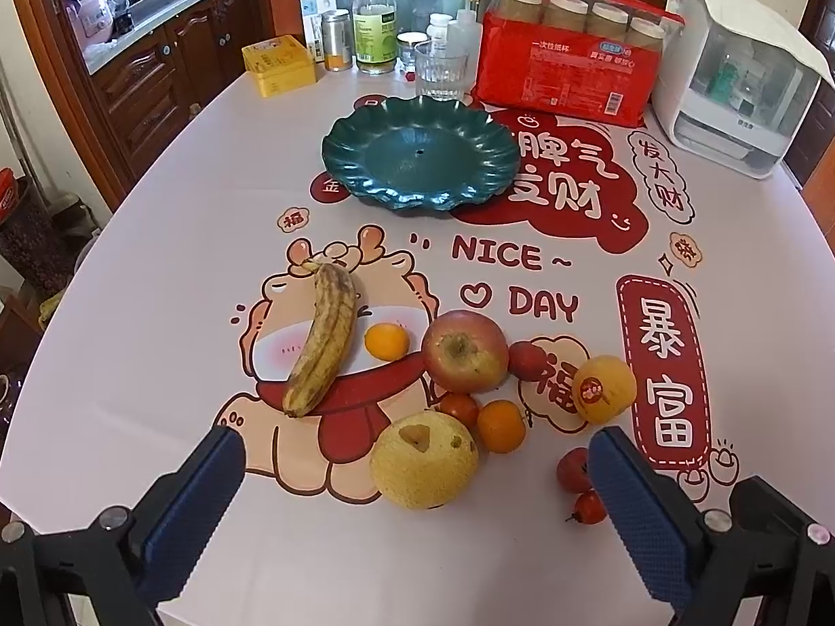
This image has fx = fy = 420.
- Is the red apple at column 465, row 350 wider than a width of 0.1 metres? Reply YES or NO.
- NO
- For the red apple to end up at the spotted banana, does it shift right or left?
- left
